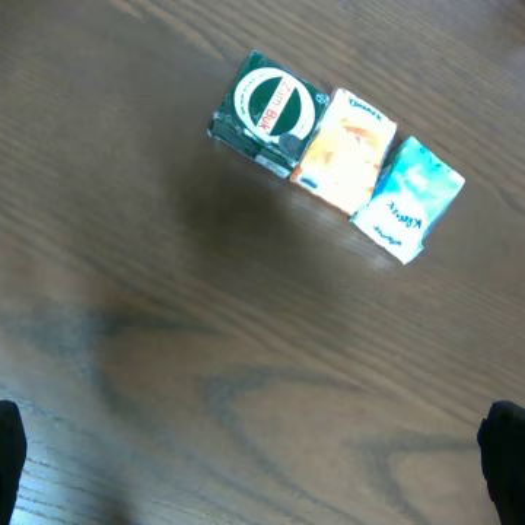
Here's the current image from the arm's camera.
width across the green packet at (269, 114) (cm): 6.0
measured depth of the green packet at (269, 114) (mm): 306
